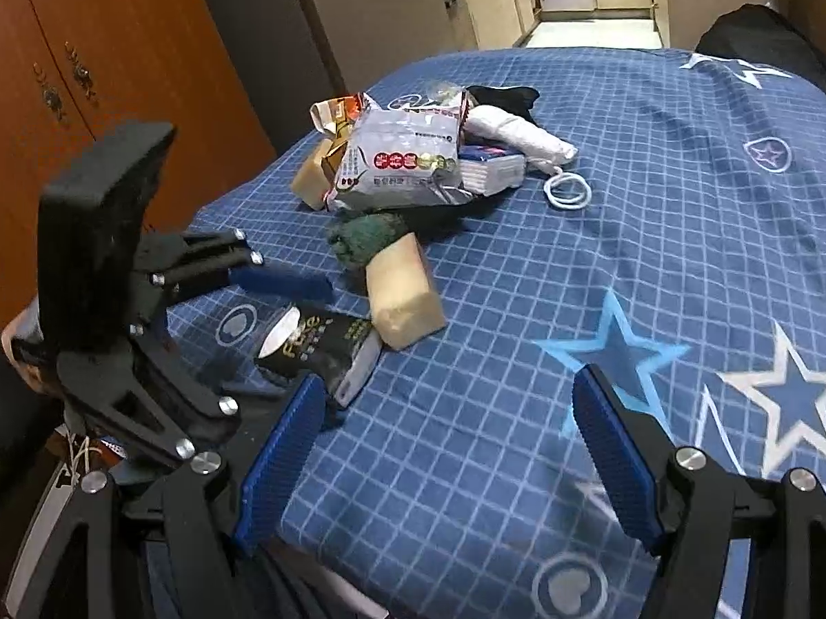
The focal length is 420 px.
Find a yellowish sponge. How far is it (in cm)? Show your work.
Pixel: (405, 305)
Opposite edges: (370, 304), (431, 280)
Apparent size = √((431 − 370)² + (304 − 280)²) = 66 px
Actual size ≈ 3.3 cm
Depth = focal length × actual size ÷ apparent size = 420 × 3.3 ÷ 66 = 21.0 cm
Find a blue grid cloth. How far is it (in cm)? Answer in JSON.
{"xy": [727, 274], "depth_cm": 18.6}
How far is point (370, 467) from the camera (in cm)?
17.2
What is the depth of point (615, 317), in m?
0.19
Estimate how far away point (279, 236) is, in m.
0.33
